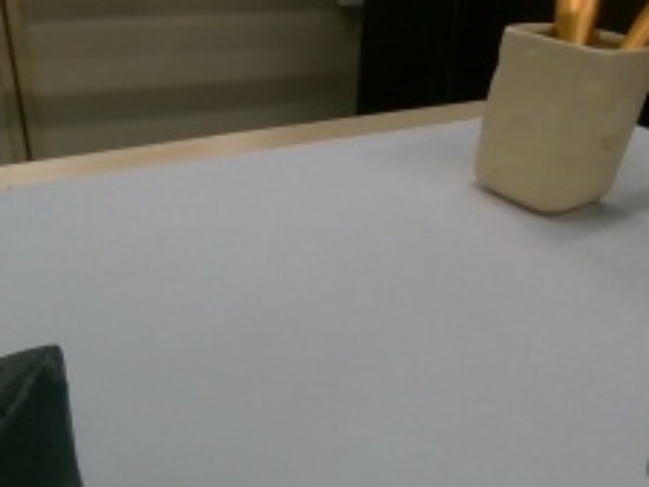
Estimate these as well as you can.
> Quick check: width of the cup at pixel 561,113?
96 millimetres
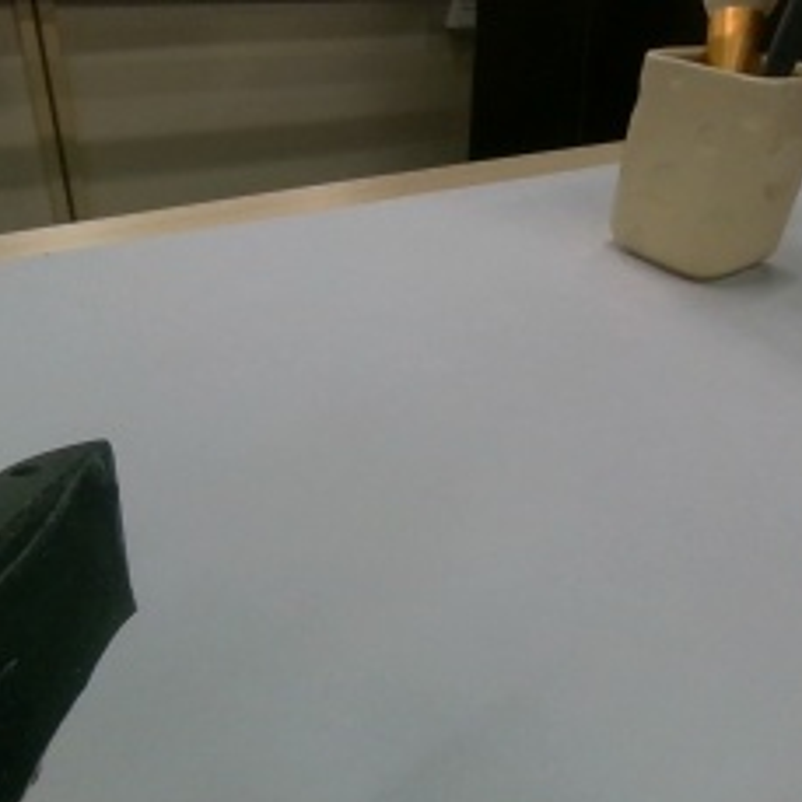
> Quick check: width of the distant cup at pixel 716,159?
97 millimetres
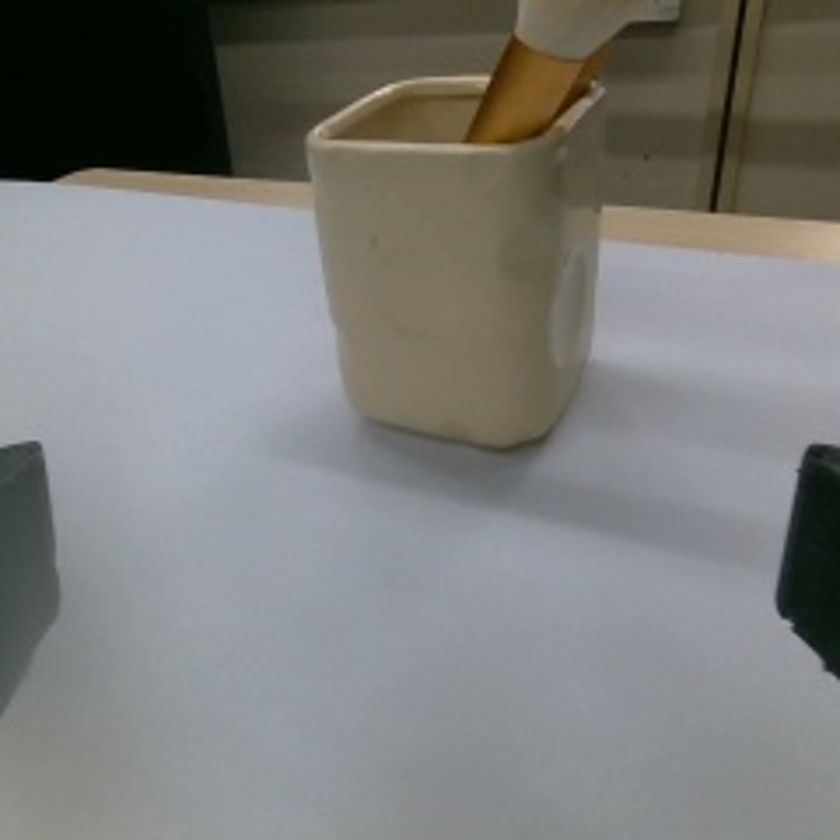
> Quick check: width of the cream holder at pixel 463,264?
94 millimetres
